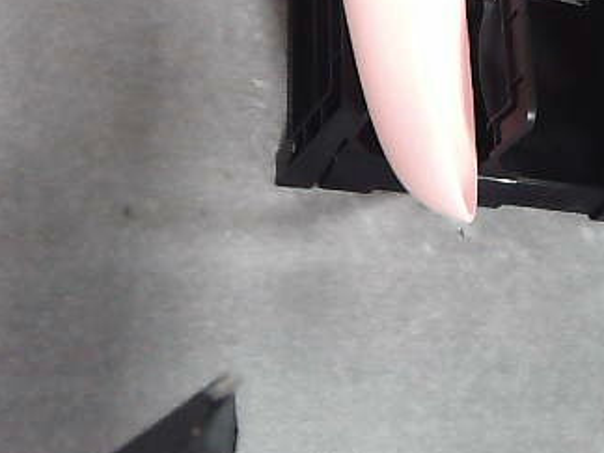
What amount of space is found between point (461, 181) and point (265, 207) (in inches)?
4.87

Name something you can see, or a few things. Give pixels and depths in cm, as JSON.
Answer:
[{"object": "rack", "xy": [563, 105], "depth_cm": 41.7}]

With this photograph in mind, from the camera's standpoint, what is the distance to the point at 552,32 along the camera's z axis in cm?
42.6

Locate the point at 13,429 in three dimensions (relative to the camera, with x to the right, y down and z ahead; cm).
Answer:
(-9.5, 6.8, 30.6)

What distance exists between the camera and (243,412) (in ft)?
1.083

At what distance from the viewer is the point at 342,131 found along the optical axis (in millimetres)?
312

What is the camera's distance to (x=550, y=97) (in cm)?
41.7

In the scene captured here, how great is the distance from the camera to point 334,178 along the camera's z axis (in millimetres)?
360

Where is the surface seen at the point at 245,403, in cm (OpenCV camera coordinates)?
(-2.1, 6.7, 33.1)

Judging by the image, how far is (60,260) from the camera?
0.328 metres

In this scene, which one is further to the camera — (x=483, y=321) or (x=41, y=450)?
(x=483, y=321)

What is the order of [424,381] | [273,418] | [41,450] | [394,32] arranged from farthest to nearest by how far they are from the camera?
[424,381]
[273,418]
[41,450]
[394,32]

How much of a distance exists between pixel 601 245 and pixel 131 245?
0.732 feet

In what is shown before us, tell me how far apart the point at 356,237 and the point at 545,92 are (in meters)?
0.133

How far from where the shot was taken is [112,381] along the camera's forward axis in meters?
0.320

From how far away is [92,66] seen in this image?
0.354 metres

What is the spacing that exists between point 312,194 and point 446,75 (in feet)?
0.448

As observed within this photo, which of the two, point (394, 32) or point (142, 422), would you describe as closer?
point (394, 32)
